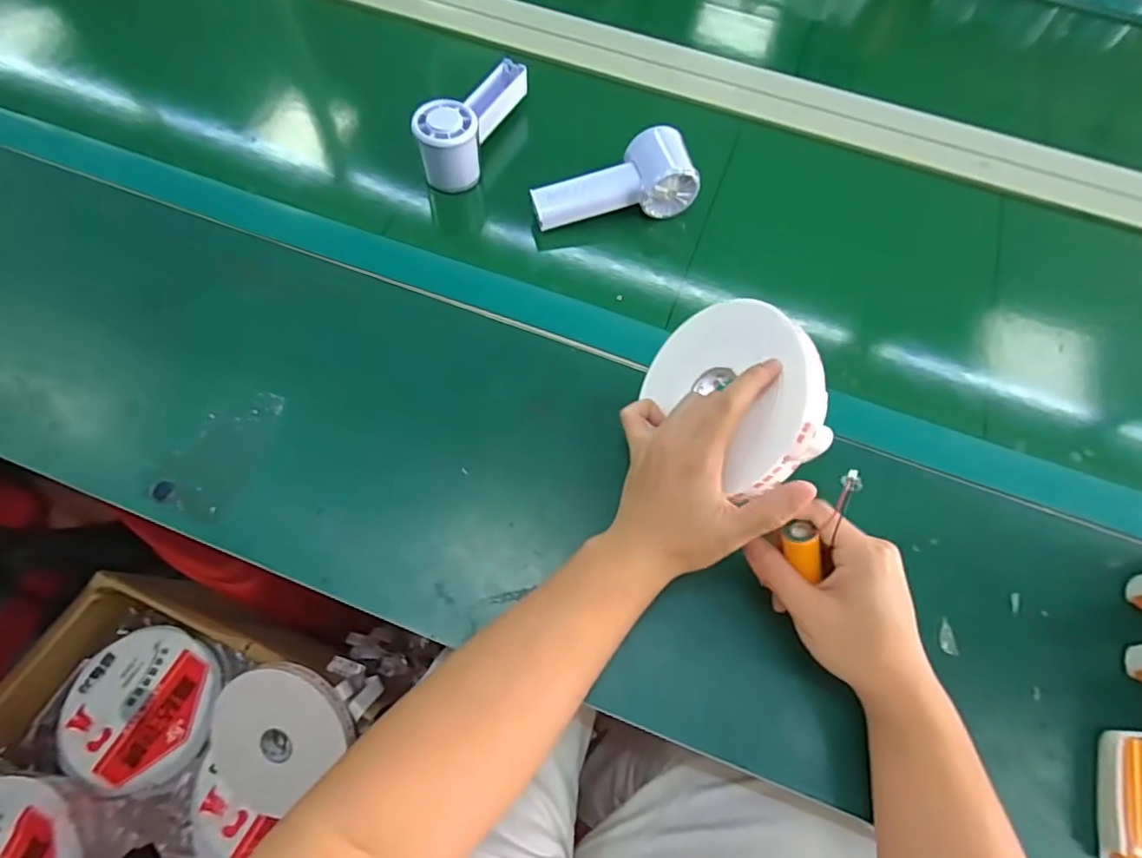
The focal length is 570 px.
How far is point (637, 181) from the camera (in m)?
0.50
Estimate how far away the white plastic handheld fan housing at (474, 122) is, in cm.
55.0
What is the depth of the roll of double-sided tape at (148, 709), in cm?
74.0
